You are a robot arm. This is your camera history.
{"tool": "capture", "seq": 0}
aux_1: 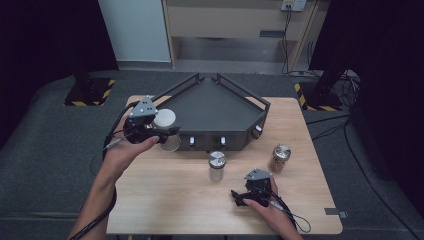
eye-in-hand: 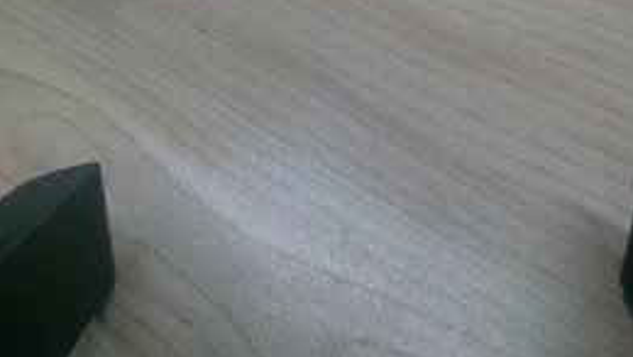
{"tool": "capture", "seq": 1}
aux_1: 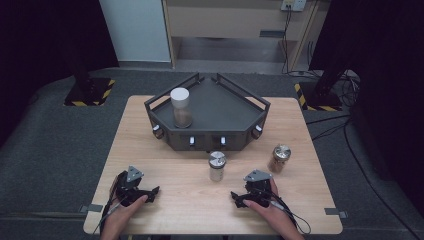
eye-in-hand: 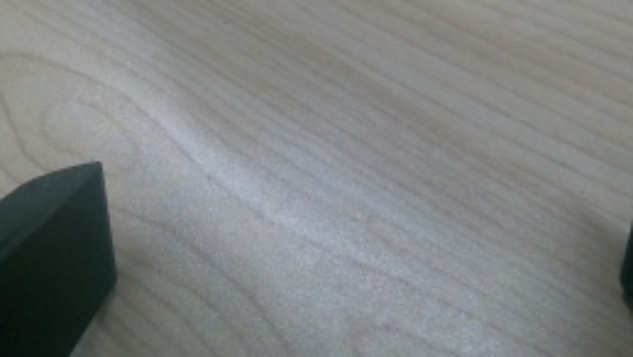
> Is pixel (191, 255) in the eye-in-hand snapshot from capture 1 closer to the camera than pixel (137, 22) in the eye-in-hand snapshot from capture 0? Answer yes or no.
Yes
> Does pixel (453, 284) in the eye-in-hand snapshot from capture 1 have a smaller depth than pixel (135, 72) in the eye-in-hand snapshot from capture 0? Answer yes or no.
Yes
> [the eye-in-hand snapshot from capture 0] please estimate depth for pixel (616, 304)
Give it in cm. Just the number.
9.9
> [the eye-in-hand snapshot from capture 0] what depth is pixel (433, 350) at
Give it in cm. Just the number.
9.6
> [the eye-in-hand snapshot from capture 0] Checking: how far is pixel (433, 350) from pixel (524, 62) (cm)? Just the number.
6.8
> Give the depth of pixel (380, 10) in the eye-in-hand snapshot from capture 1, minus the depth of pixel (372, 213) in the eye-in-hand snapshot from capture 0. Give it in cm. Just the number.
2.1
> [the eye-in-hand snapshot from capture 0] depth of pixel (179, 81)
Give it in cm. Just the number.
12.0
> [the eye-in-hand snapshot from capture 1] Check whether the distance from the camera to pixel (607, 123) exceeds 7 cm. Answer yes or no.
Yes
